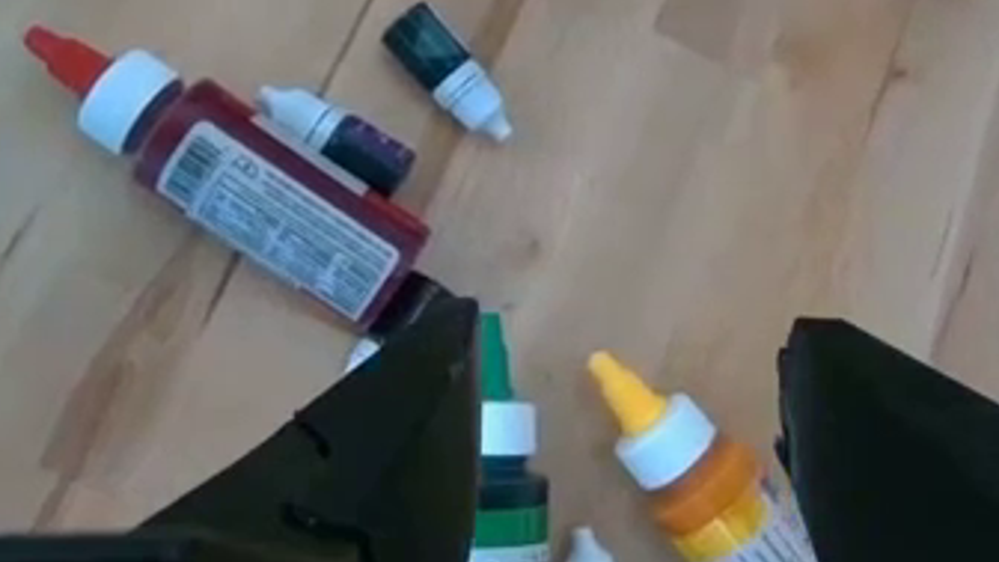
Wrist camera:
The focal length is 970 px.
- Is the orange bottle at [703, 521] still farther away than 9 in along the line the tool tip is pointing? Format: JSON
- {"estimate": false}
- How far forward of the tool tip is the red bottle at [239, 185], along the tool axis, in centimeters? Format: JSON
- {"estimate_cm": 13.9}
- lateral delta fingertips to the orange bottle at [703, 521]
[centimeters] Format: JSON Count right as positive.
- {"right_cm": 3.1}
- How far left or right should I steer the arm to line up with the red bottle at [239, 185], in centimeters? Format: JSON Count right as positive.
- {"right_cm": -9.3}
